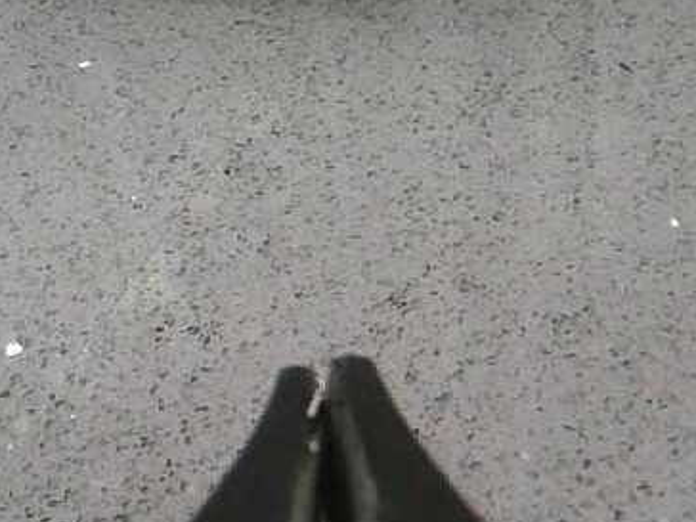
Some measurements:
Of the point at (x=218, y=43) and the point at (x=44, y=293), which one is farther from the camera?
Looks like the point at (x=218, y=43).
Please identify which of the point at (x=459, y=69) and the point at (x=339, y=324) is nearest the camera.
Closer: the point at (x=339, y=324)
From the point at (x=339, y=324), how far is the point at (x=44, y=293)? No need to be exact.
Roughly 4 inches in a straight line.
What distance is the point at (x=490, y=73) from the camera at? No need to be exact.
14 inches, roughly.
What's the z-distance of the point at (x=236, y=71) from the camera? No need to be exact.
Looks like 14 inches.
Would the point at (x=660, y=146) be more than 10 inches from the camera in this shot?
yes
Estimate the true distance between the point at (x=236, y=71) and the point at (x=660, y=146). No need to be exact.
Estimated: 6 inches.
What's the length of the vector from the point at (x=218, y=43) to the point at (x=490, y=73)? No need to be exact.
Roughly 4 inches in a straight line.
